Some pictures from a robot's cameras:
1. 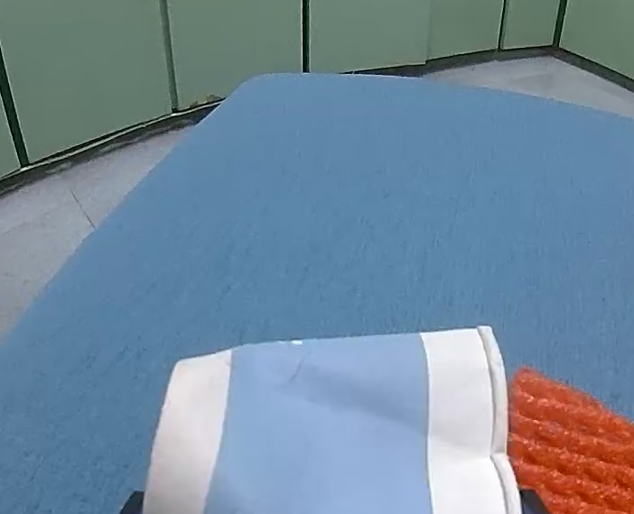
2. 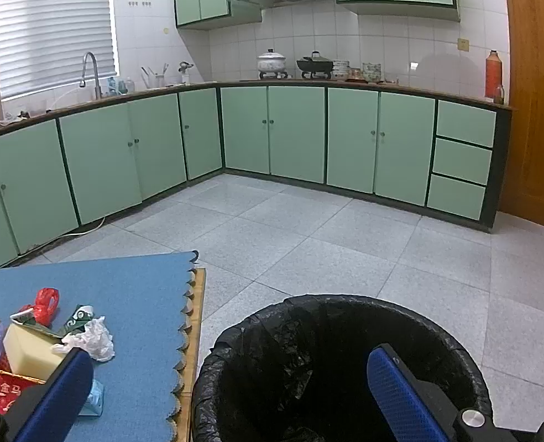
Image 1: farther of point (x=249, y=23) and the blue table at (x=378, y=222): point (x=249, y=23)
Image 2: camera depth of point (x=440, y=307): 125.1 centimetres
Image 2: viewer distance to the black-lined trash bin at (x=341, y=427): 47.5 centimetres
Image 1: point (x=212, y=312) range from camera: 19.5 centimetres
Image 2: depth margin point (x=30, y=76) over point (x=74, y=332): 138.1 centimetres
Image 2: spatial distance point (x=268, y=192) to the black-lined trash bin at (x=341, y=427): 205.7 centimetres
